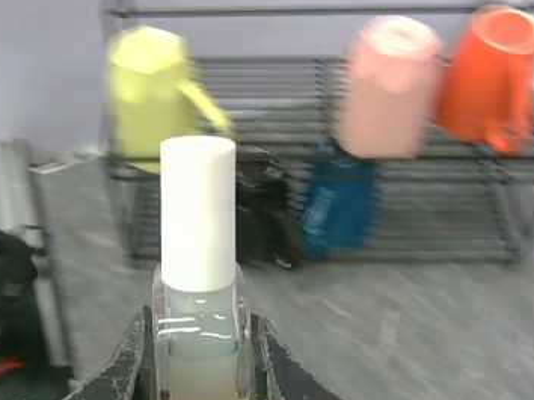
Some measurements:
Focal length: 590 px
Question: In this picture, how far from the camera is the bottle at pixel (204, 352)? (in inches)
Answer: 5 in.

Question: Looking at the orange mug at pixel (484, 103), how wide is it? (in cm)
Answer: 7 cm.

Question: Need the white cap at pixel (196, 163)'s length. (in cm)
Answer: 3 cm.

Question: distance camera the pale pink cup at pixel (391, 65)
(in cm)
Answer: 49 cm.

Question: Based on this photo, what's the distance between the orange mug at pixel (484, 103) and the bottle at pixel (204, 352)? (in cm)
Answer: 51 cm.

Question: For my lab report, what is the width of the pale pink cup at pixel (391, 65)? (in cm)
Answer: 7 cm.

